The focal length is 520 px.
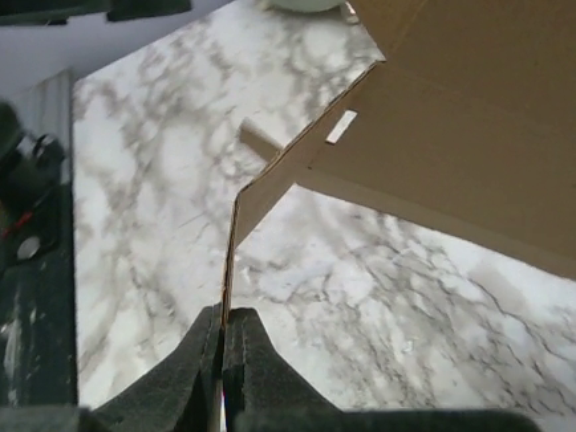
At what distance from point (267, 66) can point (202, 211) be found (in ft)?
0.74

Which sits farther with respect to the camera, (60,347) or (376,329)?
(60,347)

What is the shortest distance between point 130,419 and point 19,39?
2.837 feet

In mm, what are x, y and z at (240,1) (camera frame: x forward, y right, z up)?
(781, -70, 313)

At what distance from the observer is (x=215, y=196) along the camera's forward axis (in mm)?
540

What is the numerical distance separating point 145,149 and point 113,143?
0.194 feet

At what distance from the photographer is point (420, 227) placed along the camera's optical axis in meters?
0.44

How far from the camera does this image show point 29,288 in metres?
0.54

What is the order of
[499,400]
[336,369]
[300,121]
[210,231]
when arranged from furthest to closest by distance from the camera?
1. [300,121]
2. [210,231]
3. [336,369]
4. [499,400]

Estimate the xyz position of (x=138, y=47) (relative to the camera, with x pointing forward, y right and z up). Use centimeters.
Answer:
(83.8, -24.0, 27.0)

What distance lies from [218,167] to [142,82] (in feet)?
0.81

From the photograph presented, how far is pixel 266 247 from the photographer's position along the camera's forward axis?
0.48 meters

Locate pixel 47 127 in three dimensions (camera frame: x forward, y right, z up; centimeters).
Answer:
(73.9, -34.8, 12.8)

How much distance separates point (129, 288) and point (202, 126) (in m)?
0.22

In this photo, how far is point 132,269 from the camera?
512mm

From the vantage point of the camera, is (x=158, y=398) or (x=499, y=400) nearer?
(x=158, y=398)

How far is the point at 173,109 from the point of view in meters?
0.67

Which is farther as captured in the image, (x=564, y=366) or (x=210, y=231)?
(x=210, y=231)

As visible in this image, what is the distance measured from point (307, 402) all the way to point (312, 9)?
64.6 cm

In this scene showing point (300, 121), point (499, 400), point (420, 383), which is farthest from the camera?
point (300, 121)

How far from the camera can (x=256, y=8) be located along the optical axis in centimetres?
75.3

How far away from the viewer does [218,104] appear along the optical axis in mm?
639

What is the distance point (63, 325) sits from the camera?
0.49m
